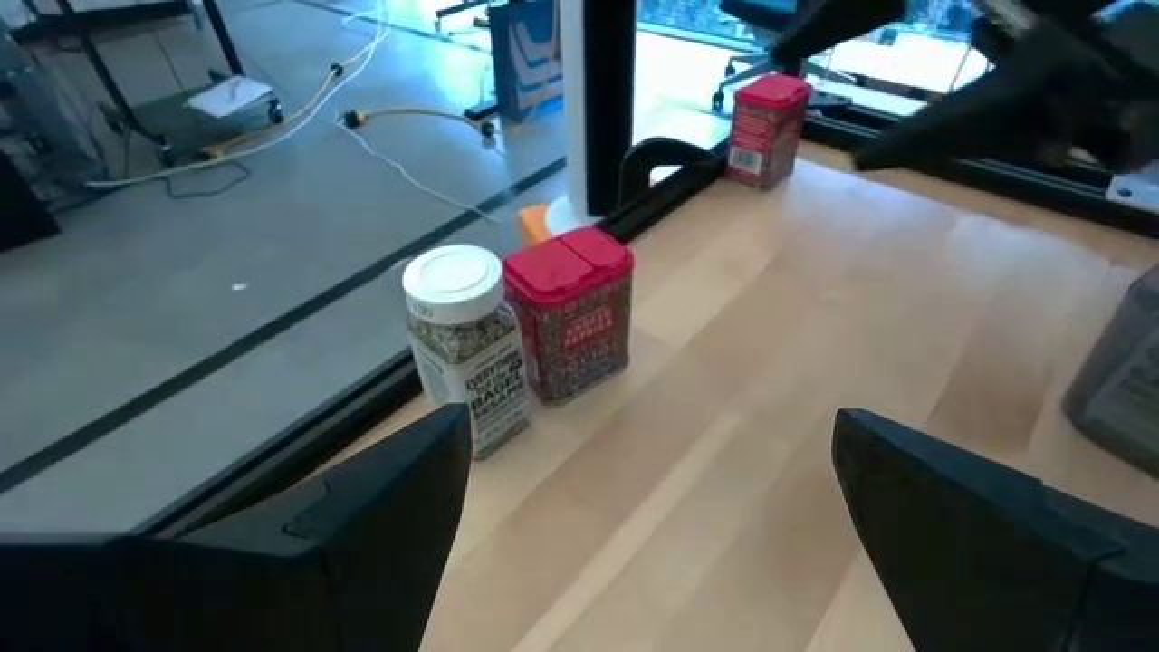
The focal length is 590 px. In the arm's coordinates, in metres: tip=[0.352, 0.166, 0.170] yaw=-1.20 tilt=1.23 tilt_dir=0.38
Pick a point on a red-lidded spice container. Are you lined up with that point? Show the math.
Red-lidded spice container: at (569, 274)
Spot straight below the gripper: below the image
Gap right in the image ≈ -0.021 m
Gap up in the image ≈ 0.182 m
Image right, in the arm's axes = (cos(yaw), sin(yaw)) = (cos(-1.20), sin(-1.20)) = (0.362, -0.932)
Image up, in the arm's axes = (-sin(yaw), cos(yaw)) = (0.932, 0.362)
Move = gap right * image right + gap up * image up = -0.021 * (0.362, -0.932) + 0.182 * (0.932, 0.362) = (0.162, 0.085) m
Target = tip + move = (0.352, 0.166) + (0.162, 0.085) = (0.514, 0.251) m
Length of the move = sqrt(0.162^2 + 0.085^2) = 0.183 m
Lined up (within 0.02 m)? 0.183 >= 0.02, so no
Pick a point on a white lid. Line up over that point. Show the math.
White lid: at (453, 279)
Spot straight below the gripper: below the image
Gap right in the image ≈ -0.071 m
Gap up in the image ≈ 0.142 m
Image right, in the arm's axes = (cos(yaw), sin(yaw)) = (cos(-1.20), sin(-1.20)) = (0.362, -0.932)
Image up, in the arm's axes = (-sin(yaw), cos(yaw)) = (0.932, 0.362)
Move = gap right * image right + gap up * image up = -0.071 * (0.362, -0.932) + 0.142 * (0.932, 0.362) = (0.107, 0.118) m
Target = tip + move = (0.352, 0.166) + (0.107, 0.118) = (0.459, 0.284) m
Length of the move = sqrt(0.107^2 + 0.118^2) = 0.159 m
Lined up before moving (within 0.02 m)? 0.159 >= 0.02, so no
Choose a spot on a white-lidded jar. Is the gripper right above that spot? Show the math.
White-lidded jar: at (460, 317)
Spot straight below the gripper: below the image
Gap right in the image ≈ -0.067 m
Gap up in the image ≈ 0.130 m
Image right, in the arm's axes = (cos(yaw), sin(yaw)) = (cos(-1.20), sin(-1.20)) = (0.362, -0.932)
Image up, in the arm's axes = (-sin(yaw), cos(yaw)) = (0.932, 0.362)
Move = gap right * image right + gap up * image up = -0.067 * (0.362, -0.932) + 0.130 * (0.932, 0.362) = (0.097, 0.110) m
Target = tip + move = (0.352, 0.166) + (0.097, 0.110) = (0.449, 0.276) m
Length of the move = sqrt(0.097^2 + 0.110^2) = 0.147 m
Lined up (within 0.02 m)? 0.147 >= 0.02, so no
